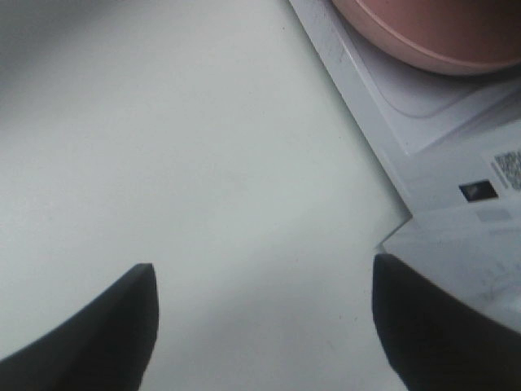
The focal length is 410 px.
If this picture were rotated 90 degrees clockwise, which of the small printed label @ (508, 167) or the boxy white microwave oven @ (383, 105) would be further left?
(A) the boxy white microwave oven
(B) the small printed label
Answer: (B) the small printed label
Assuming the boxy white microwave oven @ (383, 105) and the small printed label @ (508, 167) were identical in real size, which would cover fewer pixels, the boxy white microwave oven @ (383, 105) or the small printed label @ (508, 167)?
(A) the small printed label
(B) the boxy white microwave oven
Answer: (B) the boxy white microwave oven
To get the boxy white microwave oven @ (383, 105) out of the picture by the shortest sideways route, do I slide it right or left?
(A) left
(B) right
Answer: (B) right
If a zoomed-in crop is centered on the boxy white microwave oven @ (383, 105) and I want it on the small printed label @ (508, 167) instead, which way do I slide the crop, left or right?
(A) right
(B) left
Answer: (A) right
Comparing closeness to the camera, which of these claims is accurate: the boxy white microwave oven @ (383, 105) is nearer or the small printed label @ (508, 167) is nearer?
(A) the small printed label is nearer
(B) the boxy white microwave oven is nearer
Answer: (A) the small printed label is nearer
